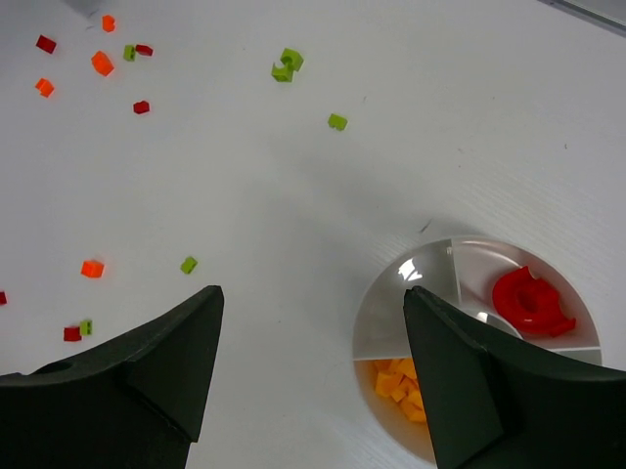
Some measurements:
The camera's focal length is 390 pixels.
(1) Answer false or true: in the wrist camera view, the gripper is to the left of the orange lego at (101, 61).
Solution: false
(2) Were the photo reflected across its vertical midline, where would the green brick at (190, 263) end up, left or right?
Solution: right
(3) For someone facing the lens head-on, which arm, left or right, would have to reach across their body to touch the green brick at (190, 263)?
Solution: left
